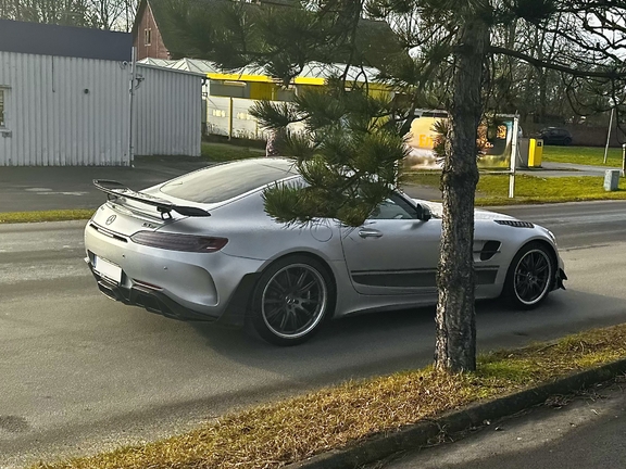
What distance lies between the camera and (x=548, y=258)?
811 centimetres

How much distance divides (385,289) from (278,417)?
103 inches

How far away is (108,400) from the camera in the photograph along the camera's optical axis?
5.10m

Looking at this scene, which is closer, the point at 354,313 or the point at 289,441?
the point at 289,441

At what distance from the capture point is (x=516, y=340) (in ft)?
22.8

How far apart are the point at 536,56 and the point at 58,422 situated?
383cm

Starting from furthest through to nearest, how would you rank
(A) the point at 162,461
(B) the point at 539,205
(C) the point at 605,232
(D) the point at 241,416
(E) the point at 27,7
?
1. (E) the point at 27,7
2. (B) the point at 539,205
3. (C) the point at 605,232
4. (D) the point at 241,416
5. (A) the point at 162,461

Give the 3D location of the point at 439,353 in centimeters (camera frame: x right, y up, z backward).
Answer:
(82, -77, -518)

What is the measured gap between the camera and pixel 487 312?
26.1 feet

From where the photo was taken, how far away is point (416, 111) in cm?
467

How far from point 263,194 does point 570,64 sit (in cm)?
253

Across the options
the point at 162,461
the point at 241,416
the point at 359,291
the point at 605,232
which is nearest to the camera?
the point at 162,461

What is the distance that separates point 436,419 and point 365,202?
4.29 ft

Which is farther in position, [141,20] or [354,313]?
[141,20]

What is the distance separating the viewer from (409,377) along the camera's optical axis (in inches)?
205

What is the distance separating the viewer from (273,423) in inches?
173

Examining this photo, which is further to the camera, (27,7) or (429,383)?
(27,7)

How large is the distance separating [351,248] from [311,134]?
2465mm

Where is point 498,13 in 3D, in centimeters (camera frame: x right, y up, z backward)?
(97, 115, -415)

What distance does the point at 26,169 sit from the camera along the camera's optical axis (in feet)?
73.1

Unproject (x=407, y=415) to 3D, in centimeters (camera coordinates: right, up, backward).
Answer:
(54, -104, -455)

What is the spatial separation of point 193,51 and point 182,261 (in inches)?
73.0

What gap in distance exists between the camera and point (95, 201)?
16.0 meters
